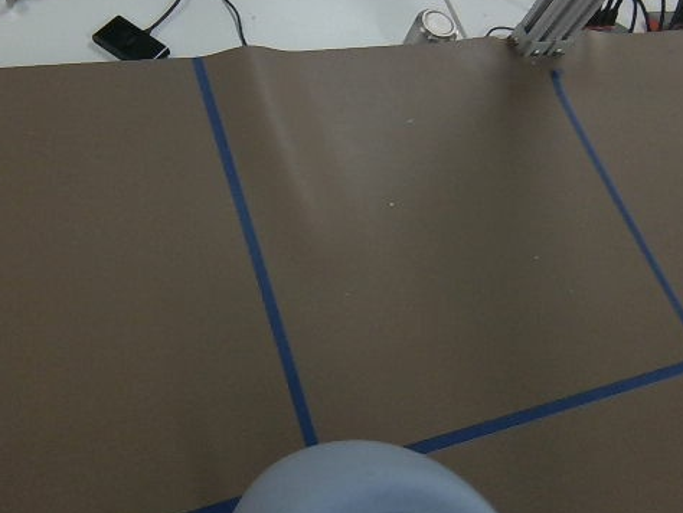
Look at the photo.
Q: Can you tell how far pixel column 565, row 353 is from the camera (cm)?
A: roughly 60.1 cm
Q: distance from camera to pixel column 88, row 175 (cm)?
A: roughly 54.8 cm
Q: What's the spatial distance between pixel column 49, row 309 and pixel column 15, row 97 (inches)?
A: roughly 7.7 in
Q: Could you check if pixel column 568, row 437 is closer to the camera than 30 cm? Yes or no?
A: no
